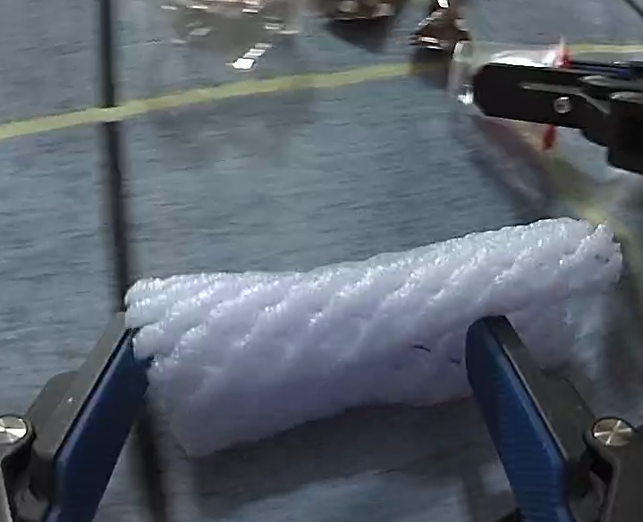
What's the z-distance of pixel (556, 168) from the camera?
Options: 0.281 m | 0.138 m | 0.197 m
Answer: 0.197 m
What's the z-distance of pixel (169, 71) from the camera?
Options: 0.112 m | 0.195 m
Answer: 0.195 m
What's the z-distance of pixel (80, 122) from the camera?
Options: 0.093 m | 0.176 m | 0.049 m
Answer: 0.176 m
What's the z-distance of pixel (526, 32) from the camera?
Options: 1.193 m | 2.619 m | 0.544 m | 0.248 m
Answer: 0.248 m
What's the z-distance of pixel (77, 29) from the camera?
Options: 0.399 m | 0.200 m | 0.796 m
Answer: 0.200 m
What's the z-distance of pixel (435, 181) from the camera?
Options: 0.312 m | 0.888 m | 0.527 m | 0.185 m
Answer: 0.185 m
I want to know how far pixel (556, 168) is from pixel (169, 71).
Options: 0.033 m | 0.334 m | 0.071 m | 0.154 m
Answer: 0.154 m
